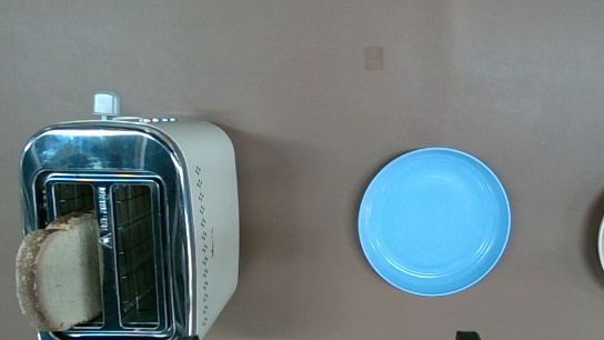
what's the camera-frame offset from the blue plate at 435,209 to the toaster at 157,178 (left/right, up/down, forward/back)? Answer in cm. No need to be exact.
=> 28 cm left, 4 cm up, 19 cm back
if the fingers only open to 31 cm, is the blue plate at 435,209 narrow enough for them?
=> yes
